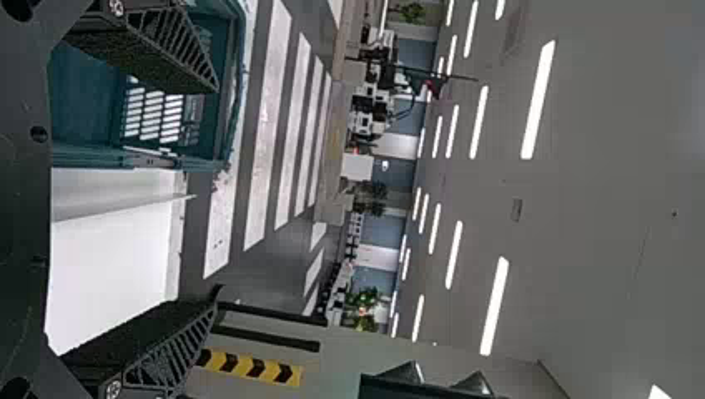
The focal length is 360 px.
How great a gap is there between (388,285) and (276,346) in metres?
13.274

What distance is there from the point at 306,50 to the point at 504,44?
3300 mm

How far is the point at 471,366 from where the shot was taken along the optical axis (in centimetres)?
279.5

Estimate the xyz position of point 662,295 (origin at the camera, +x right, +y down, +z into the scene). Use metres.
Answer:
(1.651, 0.519, 1.903)

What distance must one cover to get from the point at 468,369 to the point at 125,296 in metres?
2.783

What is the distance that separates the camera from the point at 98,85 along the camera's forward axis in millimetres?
433

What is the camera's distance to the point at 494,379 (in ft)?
8.686

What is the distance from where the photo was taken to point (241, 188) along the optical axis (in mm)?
2981

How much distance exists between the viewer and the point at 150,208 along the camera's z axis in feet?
1.908

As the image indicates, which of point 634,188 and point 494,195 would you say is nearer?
point 634,188

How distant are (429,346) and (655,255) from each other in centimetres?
173.5

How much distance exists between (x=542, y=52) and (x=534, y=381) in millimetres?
3354

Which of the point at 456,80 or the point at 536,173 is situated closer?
the point at 536,173

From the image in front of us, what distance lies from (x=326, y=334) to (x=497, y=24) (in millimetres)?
5906

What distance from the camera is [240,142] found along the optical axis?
9.186 ft

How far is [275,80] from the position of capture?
11.015ft

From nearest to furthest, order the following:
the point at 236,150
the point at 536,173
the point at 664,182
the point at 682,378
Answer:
the point at 682,378
the point at 664,182
the point at 236,150
the point at 536,173

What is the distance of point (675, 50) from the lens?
212.2 centimetres

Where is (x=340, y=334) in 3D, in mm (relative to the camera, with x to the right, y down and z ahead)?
(-106, 1153, 3021)

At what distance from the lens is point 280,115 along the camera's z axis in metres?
3.679

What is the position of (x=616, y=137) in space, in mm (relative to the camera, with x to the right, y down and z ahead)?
(1869, -432, 2536)

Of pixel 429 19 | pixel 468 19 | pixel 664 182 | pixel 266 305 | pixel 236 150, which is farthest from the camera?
pixel 429 19
